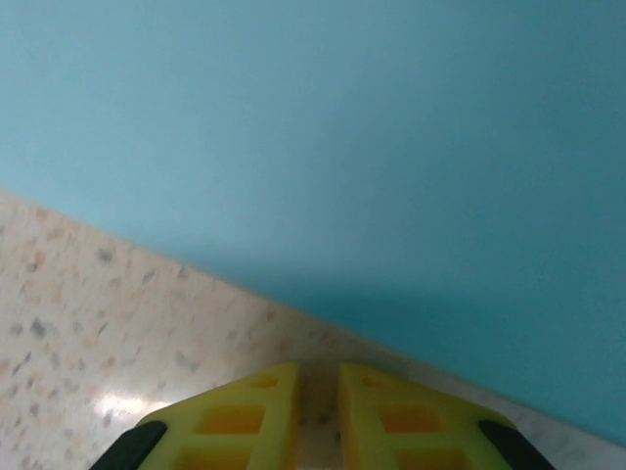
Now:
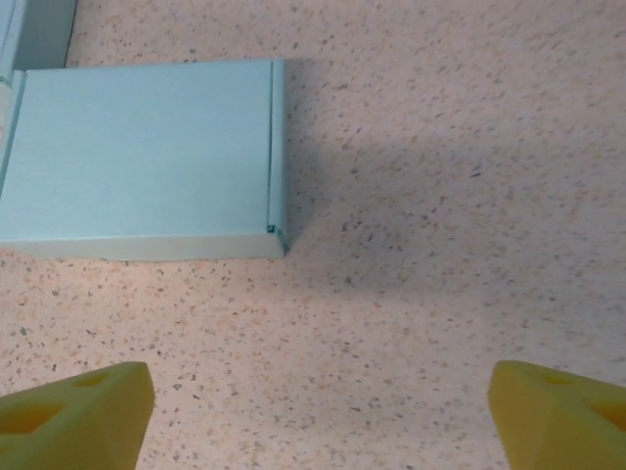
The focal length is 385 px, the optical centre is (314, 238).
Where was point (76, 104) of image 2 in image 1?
out of view
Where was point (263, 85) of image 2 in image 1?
out of view
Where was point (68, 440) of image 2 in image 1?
on the gripper
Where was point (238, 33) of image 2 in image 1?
out of view
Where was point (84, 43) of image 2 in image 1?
out of view
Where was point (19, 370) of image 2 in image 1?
[34, 409]
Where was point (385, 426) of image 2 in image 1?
out of view
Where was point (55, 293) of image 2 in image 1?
[104, 256]
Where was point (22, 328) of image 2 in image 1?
[37, 321]
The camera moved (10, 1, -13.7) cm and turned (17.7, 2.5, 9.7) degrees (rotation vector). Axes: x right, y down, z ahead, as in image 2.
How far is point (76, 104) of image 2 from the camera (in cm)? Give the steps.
In image 1: out of view, so can't triangulate
Estimated depth ≈ 20.9 cm
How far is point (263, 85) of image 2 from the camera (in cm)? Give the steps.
In image 1: out of view, so can't triangulate
Estimated depth ≈ 20.7 cm
